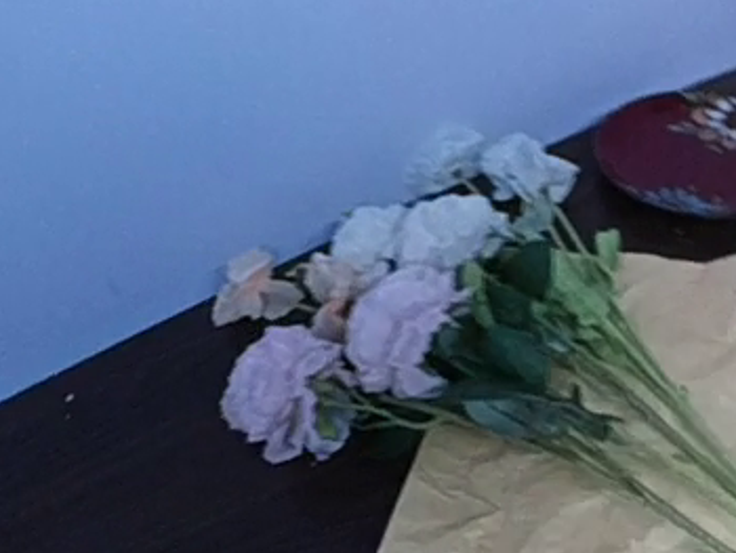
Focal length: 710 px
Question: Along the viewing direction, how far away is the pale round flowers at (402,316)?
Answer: It's roughly 362 millimeters from the lens.

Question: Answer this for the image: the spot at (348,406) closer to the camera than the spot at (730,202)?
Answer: yep

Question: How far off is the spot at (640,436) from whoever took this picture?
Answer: Roughly 346 millimeters.

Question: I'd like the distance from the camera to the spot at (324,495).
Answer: That's 379 millimeters.

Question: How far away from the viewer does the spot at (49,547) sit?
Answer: I'd say 398 millimeters.

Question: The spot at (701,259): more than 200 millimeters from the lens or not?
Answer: yep

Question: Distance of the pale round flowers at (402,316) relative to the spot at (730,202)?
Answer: Close to 255 millimeters.

